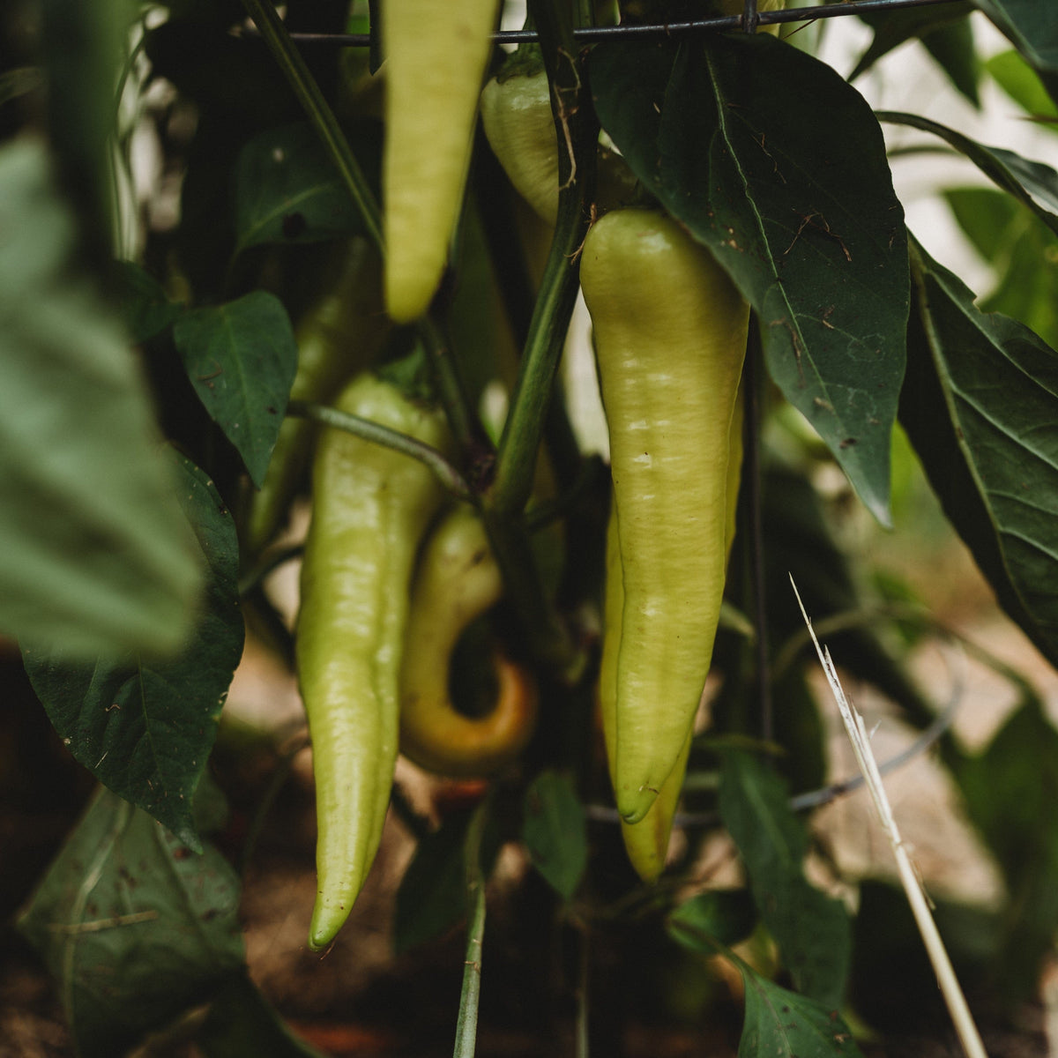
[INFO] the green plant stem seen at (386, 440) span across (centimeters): 0.4
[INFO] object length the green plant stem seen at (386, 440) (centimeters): 5.1
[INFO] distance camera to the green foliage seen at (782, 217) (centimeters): 23.6
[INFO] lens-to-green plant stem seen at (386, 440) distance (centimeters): 28.8
